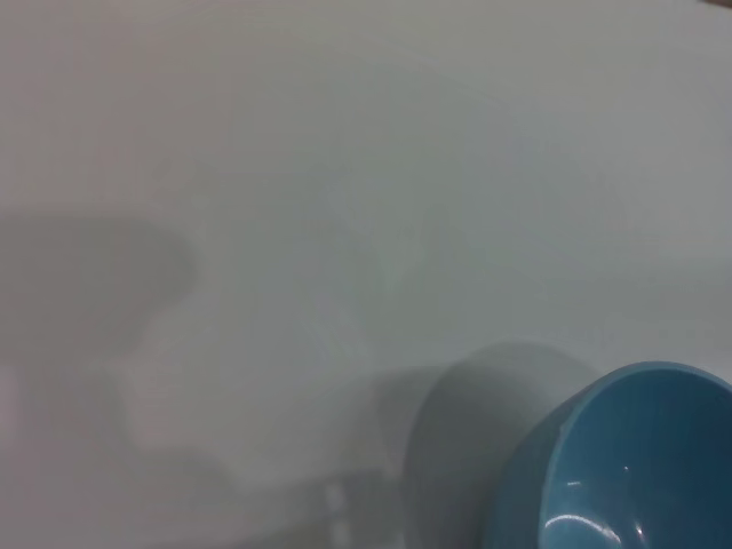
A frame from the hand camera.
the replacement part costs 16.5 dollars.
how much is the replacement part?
the replacement part costs 16.5 dollars.

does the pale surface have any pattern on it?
no, it looks plain and smooth, with just some soft shadows on it.

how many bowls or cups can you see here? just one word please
one

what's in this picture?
part of a shiny blue bowl or cup sits in the bottom right corner on a plain pale surface with soft shadows across it.

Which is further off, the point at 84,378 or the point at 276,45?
The point at 276,45 lies farther out.

